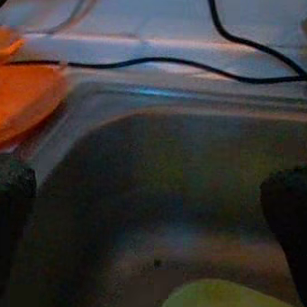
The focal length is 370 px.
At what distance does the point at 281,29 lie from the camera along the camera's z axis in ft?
1.28

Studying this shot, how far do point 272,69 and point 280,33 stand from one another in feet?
0.13

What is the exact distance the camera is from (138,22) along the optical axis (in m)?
0.41

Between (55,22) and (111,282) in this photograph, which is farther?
(55,22)

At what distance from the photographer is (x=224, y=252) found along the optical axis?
405 millimetres

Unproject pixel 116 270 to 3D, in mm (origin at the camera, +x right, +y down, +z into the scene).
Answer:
(-39, 119, 367)

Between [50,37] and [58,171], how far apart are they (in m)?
0.23

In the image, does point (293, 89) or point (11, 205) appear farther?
point (293, 89)

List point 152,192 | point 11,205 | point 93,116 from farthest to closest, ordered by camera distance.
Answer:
point 152,192
point 93,116
point 11,205

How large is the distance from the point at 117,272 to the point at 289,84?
0.28 m

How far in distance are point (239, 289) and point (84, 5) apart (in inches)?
13.49

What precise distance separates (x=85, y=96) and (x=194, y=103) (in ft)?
0.36

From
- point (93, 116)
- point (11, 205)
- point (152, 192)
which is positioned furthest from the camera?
point (152, 192)

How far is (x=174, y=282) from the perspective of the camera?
1.230 ft

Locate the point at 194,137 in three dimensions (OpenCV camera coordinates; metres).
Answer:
(0.039, -0.017, 0.367)

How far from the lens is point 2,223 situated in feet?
0.24

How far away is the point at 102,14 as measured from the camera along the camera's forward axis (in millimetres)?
408

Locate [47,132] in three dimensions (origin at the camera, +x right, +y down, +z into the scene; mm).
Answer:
(-88, -17, 290)

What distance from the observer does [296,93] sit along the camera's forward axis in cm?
39.7

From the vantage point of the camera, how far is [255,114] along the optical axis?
35.9cm

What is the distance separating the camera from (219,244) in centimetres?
41.0

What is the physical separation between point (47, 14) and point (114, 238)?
0.27 metres

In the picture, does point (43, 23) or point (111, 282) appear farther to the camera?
point (43, 23)
